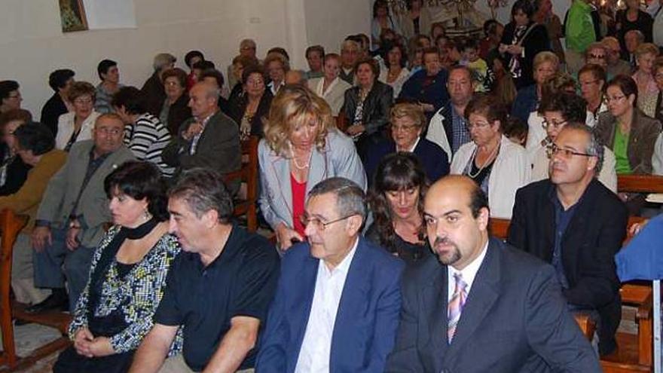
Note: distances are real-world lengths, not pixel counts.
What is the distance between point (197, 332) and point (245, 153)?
3414 mm

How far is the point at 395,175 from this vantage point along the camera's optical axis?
399cm

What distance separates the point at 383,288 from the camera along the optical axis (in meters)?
3.27

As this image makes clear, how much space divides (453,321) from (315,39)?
29.1 feet

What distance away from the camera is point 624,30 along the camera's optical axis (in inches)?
441

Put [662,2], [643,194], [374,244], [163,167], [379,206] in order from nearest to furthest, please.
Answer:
[374,244] < [379,206] < [643,194] < [163,167] < [662,2]

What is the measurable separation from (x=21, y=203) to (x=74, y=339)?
2129 millimetres

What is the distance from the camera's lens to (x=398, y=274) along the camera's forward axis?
10.8 feet

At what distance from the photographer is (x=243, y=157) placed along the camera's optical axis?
23.3 ft

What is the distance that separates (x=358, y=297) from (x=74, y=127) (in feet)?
15.1

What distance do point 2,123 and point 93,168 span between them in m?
1.27

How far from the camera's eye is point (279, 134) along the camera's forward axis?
472 centimetres

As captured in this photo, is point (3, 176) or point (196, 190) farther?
point (3, 176)

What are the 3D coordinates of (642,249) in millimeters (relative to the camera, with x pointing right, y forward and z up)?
(1076, 3264, -219)

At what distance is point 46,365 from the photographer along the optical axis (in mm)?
5246

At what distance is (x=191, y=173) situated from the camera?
11.7ft

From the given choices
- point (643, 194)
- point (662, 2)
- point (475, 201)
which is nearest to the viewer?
point (475, 201)

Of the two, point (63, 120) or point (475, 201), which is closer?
point (475, 201)

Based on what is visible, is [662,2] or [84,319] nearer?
[84,319]

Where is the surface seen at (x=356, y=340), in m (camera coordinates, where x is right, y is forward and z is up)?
(0.09, 3.25, -0.53)

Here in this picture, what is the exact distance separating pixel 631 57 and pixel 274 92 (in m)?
3.95

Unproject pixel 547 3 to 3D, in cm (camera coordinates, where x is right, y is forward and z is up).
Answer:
(262, 1142, 222)

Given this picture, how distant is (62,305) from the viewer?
19.1ft
